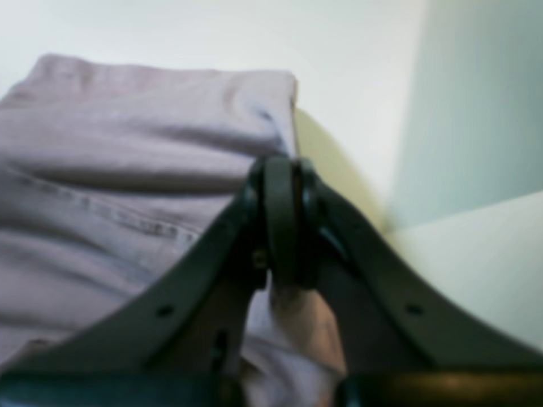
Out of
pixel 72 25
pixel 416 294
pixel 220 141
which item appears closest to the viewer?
pixel 416 294

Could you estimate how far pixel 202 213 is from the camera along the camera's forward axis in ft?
0.586

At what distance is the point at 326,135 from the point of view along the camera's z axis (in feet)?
0.686

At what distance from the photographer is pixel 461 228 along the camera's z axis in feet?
0.651

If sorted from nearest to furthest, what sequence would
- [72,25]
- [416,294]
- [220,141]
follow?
[416,294], [220,141], [72,25]

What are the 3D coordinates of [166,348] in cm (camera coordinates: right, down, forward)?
(-1.7, 2.3, 5.1)

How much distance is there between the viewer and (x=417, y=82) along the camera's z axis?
0.214 m

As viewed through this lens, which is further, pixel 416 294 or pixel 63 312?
pixel 63 312

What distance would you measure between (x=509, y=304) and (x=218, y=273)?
0.696ft

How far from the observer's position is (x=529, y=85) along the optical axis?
21.3cm

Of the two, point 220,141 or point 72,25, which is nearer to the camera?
point 220,141

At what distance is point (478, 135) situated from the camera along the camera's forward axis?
208 mm

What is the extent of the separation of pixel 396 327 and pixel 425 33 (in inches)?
9.46

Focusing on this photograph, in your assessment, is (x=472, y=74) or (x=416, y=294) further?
(x=472, y=74)

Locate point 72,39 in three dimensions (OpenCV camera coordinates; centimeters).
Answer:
(-13.5, -11.2, 22.0)

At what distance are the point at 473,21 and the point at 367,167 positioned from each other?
142 mm

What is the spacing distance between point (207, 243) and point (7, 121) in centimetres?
17.9

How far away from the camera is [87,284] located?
181 mm

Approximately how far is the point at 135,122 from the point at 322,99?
0.120 m

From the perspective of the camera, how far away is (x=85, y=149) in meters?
0.182

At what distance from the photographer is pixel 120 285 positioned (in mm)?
180

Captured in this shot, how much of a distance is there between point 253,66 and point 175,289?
7.42 inches

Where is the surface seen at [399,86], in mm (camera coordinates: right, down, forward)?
(91, -83, 214)
